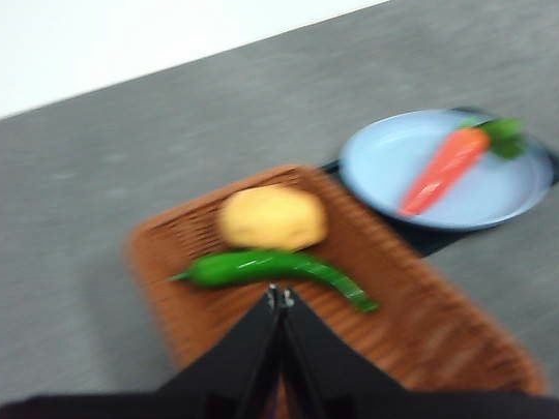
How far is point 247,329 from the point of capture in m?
0.103

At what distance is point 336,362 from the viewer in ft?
0.290

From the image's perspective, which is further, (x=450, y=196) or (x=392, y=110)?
(x=392, y=110)

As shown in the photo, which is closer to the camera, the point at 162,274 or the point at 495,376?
the point at 495,376

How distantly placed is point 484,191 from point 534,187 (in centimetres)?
4.6

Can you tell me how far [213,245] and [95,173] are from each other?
23.6 cm

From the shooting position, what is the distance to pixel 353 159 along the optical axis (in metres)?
0.535

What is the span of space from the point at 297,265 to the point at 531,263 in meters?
0.215

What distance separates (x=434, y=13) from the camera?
34.15 inches

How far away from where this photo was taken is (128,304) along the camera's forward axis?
43.9cm

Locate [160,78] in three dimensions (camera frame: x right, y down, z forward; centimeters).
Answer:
(-19.5, -21.6, 77.4)

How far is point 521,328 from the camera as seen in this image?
0.385 meters

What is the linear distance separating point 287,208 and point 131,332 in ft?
0.575

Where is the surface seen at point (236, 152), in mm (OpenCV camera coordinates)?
(-55, -73, 604)

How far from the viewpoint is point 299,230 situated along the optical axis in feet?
1.355

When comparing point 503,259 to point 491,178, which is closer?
point 503,259

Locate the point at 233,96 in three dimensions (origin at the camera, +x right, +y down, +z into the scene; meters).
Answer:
(-0.070, -0.171, 0.711)

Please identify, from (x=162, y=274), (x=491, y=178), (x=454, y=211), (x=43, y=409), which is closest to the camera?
(x=43, y=409)

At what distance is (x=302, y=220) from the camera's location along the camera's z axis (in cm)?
41.3

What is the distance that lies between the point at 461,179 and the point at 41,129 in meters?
0.575

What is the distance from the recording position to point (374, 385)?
80 millimetres

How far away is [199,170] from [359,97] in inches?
10.24

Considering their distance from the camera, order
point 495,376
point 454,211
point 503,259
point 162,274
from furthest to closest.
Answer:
point 454,211 > point 503,259 > point 162,274 > point 495,376
